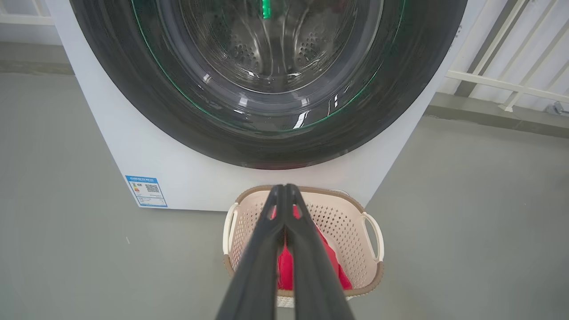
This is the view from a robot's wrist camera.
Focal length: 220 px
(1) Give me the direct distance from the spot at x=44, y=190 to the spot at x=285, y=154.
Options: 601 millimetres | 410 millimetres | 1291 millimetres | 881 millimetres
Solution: 601 millimetres
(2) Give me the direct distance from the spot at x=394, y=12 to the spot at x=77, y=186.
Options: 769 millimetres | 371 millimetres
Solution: 769 millimetres
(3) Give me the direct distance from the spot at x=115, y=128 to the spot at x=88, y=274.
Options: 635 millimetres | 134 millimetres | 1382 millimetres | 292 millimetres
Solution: 292 millimetres
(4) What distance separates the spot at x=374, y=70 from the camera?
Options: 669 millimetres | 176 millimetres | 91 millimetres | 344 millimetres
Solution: 344 millimetres
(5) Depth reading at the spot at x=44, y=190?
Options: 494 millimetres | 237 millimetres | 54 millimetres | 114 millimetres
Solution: 494 millimetres
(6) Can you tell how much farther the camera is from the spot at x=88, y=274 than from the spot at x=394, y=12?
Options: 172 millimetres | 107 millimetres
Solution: 107 millimetres
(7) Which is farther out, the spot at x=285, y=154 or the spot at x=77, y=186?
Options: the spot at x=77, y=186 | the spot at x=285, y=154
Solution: the spot at x=77, y=186
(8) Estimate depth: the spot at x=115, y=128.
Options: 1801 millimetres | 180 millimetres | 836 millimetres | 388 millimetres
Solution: 388 millimetres
